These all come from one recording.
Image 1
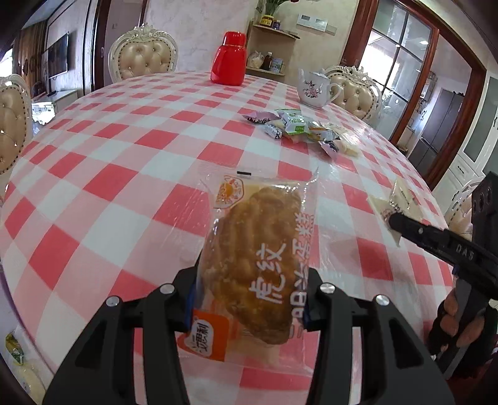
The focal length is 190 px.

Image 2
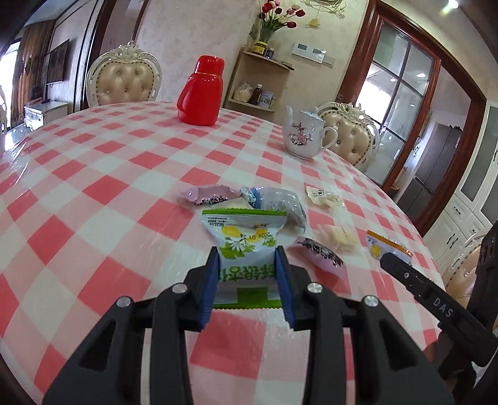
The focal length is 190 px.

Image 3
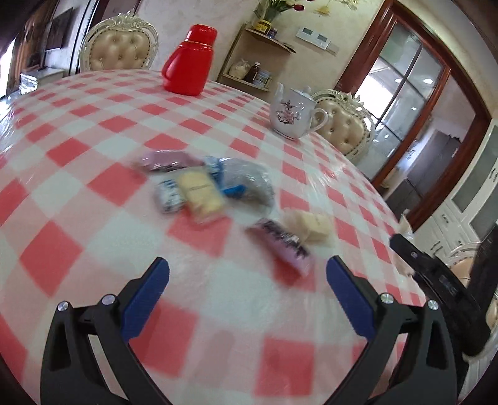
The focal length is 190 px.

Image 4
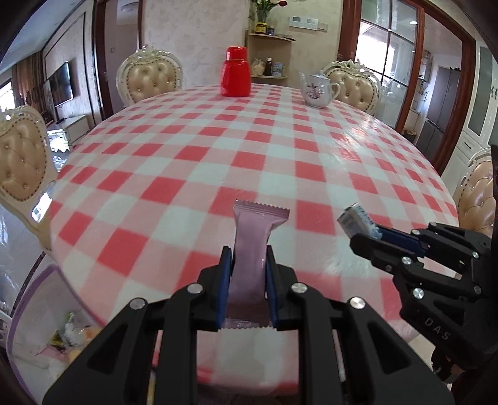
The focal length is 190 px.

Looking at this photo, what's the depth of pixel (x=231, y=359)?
About 12.2 cm.
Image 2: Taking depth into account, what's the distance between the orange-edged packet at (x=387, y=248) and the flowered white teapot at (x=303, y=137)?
About 44.9 cm.
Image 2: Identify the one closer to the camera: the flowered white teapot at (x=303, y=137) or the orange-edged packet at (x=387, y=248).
The orange-edged packet.
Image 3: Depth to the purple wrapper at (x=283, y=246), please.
About 19.0 cm.
